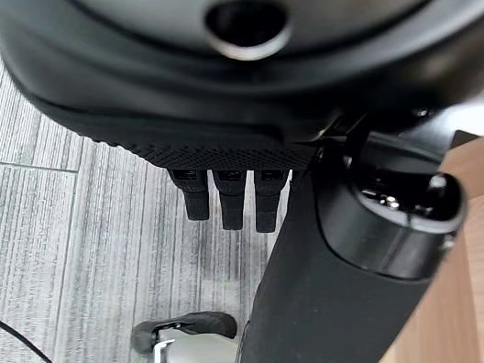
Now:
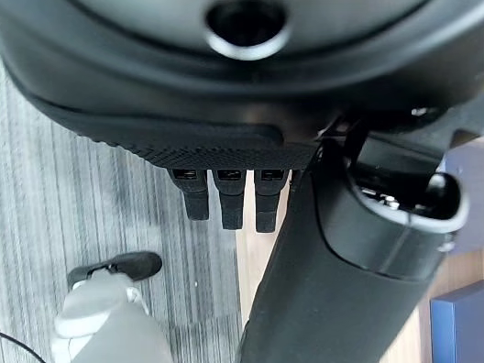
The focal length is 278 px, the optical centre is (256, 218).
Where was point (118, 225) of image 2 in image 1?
[195, 276]
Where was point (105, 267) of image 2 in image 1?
[174, 325]
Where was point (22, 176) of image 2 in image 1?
[108, 218]
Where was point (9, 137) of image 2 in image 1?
[104, 179]
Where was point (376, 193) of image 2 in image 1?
on the gripper
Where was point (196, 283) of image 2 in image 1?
hidden
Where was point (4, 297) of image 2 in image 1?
[65, 351]
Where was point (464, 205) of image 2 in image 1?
on the gripper
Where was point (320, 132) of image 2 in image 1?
on the gripper
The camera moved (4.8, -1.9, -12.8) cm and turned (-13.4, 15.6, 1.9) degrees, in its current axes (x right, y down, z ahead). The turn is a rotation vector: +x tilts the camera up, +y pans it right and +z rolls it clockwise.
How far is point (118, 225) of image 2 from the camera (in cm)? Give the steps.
In image 1: (195, 276)
Lens distortion: small
Without the rotation = (195, 276) rotated by (13.4, -15.6, -1.9) degrees = (112, 216)
Shift in y = 216 - 225 = -9 px, too small to triangulate
Depth by eye ≈ 64.0 cm
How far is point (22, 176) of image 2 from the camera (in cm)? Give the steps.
In image 1: (108, 218)
Lens distortion: small
Without the rotation = (108, 218) rotated by (13.4, -15.6, -1.9) degrees = (-17, 152)
Shift in x = -17 - 22 = -39 px
Pixels from centre = -17 - 256 = -273 px
Depth = (focal length × move right - pixels from centre × move ahead) / shift = (278 × 4.8 - (-273) × (-12.8)) / (-39) = (1334.4 - 3494.4) / (-39) = -2160 / (-39) = 55.4 cm
